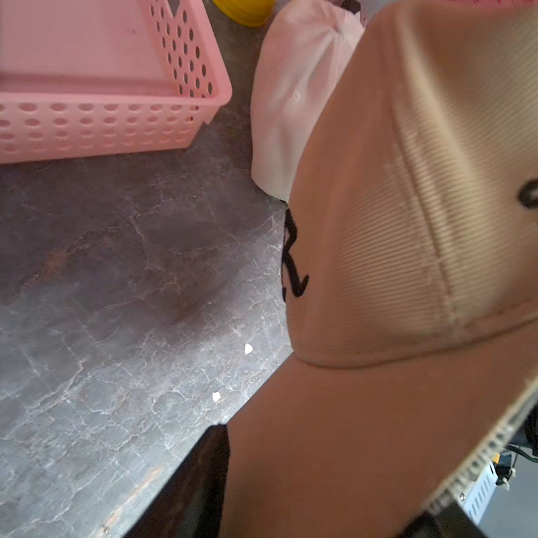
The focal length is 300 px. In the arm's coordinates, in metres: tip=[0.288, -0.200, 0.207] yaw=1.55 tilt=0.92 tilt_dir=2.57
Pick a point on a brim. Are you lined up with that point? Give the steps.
Brim: pixel (370, 469)
Spot straight below the gripper: (169, 389)
Gap right in the picture ≈ -0.001 m
Gap up in the picture ≈ -0.001 m
Picture right, in the arm's axes = (cos(yaw), sin(yaw)) = (cos(1.55), sin(1.55)) = (0.021, 1.000)
Picture up, in the arm's axes = (-sin(yaw), cos(yaw)) = (-1.000, 0.021)
Move = gap right × picture right + gap up × picture up = -0.001 × (0.021, 1.000) + (-0.001) × (-1.000, 0.021) = (0.001, -0.001) m
Goal = tip + move = (0.288, -0.200) + (0.001, -0.001) = (0.289, -0.201) m
Distance to move = √(0.001² + (-0.001)²) = 0.001 m
Lined up (within 0.02 m)? 0.001 < 0.02, so yes
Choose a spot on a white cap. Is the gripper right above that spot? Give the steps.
White cap: pixel (313, 34)
Spot straight below the gripper: (169, 389)
Gap right in the picture ≈ 0.071 m
Gap up in the picture ≈ 0.294 m
Picture right, in the arm's axes = (cos(yaw), sin(yaw)) = (cos(1.55), sin(1.55)) = (0.021, 1.000)
Picture up, in the arm's axes = (-sin(yaw), cos(yaw)) = (-1.000, 0.021)
Move = gap right × picture right + gap up × picture up = 0.071 × (0.021, 1.000) + 0.294 × (-1.000, 0.021) = (-0.293, 0.077) m
Goal = tip + move = (0.288, -0.200) + (-0.293, 0.077) = (-0.005, -0.123) m
Distance to move = √((-0.293)² + 0.077²) = 0.303 m
Lined up (within 0.02 m)? 0.303 ≥ 0.02, so no
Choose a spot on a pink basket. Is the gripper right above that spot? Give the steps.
Pink basket: pixel (106, 77)
Spot straight below the gripper: (169, 389)
Gap right in the picture ≈ -0.081 m
Gap up in the picture ≈ 0.249 m
Picture right, in the arm's axes = (cos(yaw), sin(yaw)) = (cos(1.55), sin(1.55)) = (0.021, 1.000)
Picture up, in the arm's axes = (-sin(yaw), cos(yaw)) = (-1.000, 0.021)
Move = gap right × picture right + gap up × picture up = -0.081 × (0.021, 1.000) + 0.249 × (-1.000, 0.021) = (-0.251, -0.076) m
Goal = tip + move = (0.288, -0.200) + (-0.251, -0.076) = (0.037, -0.276) m
Distance to move = √((-0.251)² + (-0.076)²) = 0.262 m
Lined up (within 0.02 m)? 0.262 ≥ 0.02, so no
